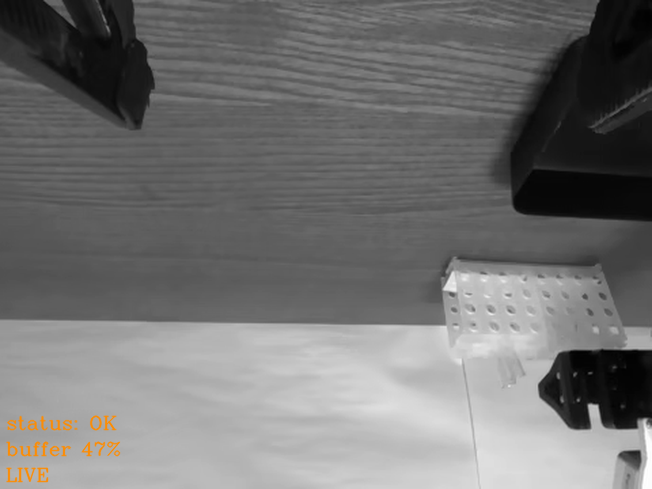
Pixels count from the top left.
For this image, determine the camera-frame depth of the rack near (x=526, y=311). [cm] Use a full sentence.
In this image, the depth of the rack near (x=526, y=311) is roughly 44.4 centimeters.
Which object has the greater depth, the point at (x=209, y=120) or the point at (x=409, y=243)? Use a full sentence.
Of the point at (x=209, y=120) and the point at (x=409, y=243), the one farther from the camera is the point at (x=409, y=243).
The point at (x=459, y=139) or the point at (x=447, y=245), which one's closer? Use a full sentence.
Between the point at (x=447, y=245) and the point at (x=459, y=139), the one closer to the camera is the point at (x=459, y=139).
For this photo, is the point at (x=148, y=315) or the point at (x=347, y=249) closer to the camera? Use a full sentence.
Depth-wise, of the point at (x=148, y=315) and the point at (x=347, y=249), the nearer is the point at (x=347, y=249).
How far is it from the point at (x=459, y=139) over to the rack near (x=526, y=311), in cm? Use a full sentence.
The point at (x=459, y=139) and the rack near (x=526, y=311) are 21.6 centimeters apart.
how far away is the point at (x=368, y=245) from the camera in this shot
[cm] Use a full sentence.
The range from the camera to the point at (x=368, y=245) is 46.0 centimeters.
